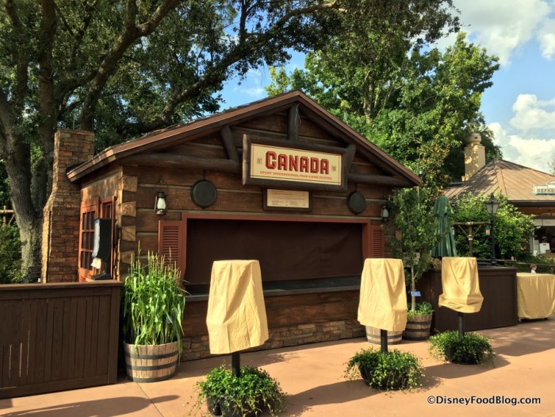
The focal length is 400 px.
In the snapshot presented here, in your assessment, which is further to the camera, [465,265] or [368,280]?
[465,265]

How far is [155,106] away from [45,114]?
18.4 feet

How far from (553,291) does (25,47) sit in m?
15.1

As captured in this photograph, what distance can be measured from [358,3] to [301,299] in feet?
28.6

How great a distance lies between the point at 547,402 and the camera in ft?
15.4

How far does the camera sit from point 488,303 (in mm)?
8633

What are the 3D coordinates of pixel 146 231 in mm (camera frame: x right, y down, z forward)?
(-1952, 342, 6004)

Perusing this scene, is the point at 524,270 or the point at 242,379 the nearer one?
the point at 242,379

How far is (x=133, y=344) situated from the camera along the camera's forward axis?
5.16 metres

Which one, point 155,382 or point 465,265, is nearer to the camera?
point 155,382

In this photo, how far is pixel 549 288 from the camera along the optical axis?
31.8ft

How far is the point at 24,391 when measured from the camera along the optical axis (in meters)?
4.56

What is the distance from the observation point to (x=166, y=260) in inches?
239

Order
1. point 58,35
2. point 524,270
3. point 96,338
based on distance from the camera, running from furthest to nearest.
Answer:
point 524,270, point 58,35, point 96,338

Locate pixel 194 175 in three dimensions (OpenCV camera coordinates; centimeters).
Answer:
(-132, -52, 643)

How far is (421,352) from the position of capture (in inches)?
263

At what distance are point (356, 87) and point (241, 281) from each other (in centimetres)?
1990

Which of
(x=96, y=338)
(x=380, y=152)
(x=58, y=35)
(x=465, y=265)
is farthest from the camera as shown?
(x=58, y=35)

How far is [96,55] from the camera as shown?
13.6 m

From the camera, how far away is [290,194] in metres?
7.19

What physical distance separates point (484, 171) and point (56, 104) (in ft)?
66.0

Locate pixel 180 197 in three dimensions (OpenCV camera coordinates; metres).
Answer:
(-1.51, -0.17, 6.27)

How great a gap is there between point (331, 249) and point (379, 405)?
379 cm
